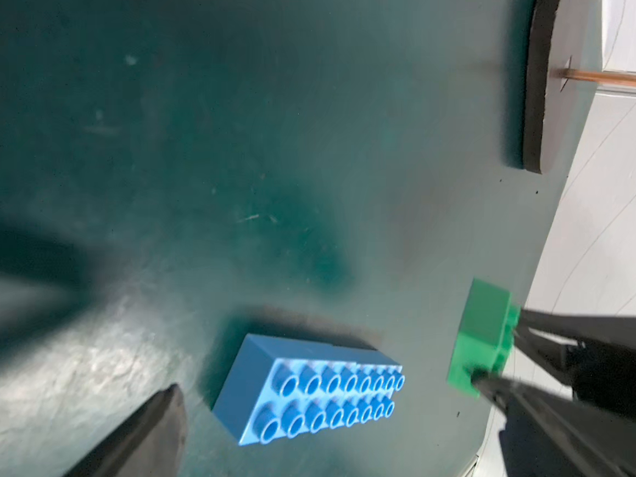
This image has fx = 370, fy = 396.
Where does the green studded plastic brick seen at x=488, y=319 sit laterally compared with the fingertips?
66 millimetres to the right
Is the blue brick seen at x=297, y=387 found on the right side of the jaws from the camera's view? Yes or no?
no
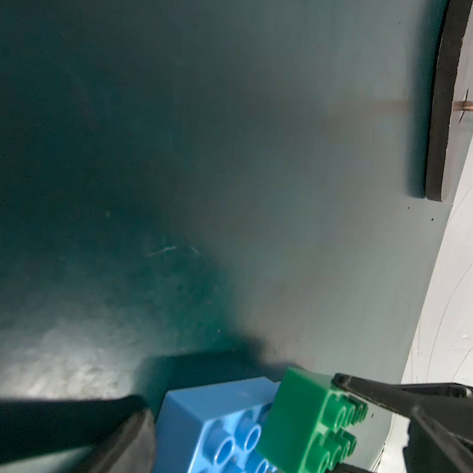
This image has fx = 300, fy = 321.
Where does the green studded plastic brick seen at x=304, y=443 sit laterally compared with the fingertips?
8 millimetres to the right
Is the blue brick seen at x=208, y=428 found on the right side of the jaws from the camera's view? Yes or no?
no
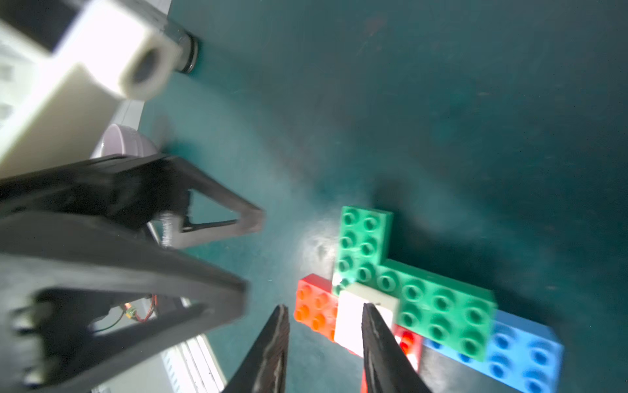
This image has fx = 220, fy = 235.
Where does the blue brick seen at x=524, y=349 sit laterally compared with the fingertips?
113 millimetres to the right
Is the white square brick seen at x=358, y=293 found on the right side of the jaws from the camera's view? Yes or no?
yes
